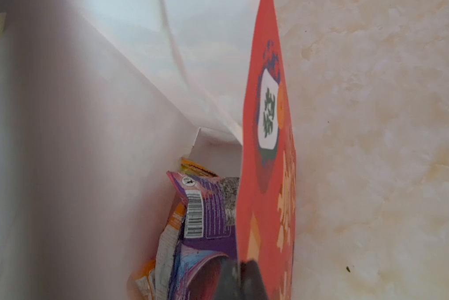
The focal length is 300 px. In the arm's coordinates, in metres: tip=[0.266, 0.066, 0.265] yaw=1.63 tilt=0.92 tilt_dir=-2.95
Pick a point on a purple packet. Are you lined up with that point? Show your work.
Purple packet: pixel (197, 224)
Spot straight below the gripper: (276, 264)
Error right in the image ≈ -0.050 m
Error up in the image ≈ 0.028 m
Image right, in the arm's axes = (cos(yaw), sin(yaw)) = (cos(1.63), sin(1.63)) = (-0.059, 0.998)
Image up, in the arm's axes = (-sin(yaw), cos(yaw)) = (-0.998, -0.059)
Move = error right * image right + error up * image up = -0.050 * (-0.059, 0.998) + 0.028 * (-0.998, -0.059) = (-0.025, -0.052) m
Goal = tip + move = (0.266, 0.066) + (-0.025, -0.052) = (0.241, 0.014) m
Length of the move = sqrt((-0.025)^2 + (-0.052)^2) = 0.058 m
Lined up (within 0.02 m)? 0.058 >= 0.02, so no
